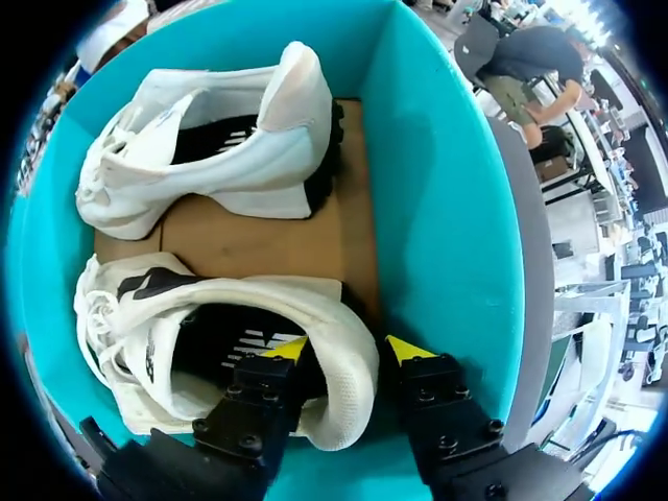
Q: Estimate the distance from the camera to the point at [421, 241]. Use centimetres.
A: roughly 11.6 cm
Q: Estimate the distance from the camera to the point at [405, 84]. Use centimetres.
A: roughly 10.3 cm
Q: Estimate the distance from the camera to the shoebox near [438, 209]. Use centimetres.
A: roughly 9.6 cm
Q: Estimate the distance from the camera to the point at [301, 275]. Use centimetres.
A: roughly 17.5 cm
